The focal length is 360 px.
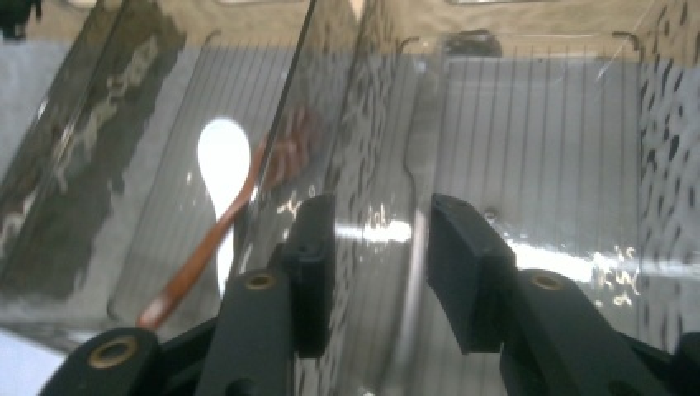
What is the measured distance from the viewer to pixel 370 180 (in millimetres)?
229

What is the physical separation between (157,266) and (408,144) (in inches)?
8.05

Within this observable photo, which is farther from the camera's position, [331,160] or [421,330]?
[421,330]

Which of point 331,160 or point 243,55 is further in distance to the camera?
point 243,55

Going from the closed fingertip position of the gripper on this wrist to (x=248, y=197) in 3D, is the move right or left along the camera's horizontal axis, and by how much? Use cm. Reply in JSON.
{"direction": "left", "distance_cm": 7.7}

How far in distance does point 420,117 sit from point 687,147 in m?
0.136

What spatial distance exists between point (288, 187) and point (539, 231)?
0.144 metres

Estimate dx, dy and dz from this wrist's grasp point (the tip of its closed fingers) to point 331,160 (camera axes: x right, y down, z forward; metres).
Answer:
(-0.018, -0.024, 0.059)

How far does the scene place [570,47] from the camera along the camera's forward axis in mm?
228

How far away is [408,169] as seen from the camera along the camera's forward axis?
9.18 inches

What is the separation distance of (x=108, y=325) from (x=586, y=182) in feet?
1.106

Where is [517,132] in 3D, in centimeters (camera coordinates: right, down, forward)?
(10.4, -4.1, 22.2)

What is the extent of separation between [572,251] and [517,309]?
0.158m

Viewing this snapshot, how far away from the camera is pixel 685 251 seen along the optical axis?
149 millimetres

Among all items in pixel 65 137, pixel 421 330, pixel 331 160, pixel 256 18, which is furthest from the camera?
pixel 256 18

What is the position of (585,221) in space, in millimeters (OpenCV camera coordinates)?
(131, 13, 198)

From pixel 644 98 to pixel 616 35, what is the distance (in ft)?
0.149

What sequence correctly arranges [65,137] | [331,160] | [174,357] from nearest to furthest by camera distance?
[174,357] < [331,160] < [65,137]

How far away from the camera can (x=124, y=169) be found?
0.271m

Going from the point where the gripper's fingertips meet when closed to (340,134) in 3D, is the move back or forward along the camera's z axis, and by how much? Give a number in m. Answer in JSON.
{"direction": "forward", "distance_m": 0.067}

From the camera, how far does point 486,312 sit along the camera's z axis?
0.075m

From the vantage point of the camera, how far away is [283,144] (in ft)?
0.621

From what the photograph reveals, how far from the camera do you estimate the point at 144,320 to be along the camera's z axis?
225mm

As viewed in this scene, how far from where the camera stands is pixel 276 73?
11.43 inches

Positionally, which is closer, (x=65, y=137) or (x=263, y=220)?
(x=263, y=220)

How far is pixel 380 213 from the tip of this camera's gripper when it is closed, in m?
0.117

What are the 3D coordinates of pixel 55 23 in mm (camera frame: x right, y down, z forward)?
(-302, -179, 367)
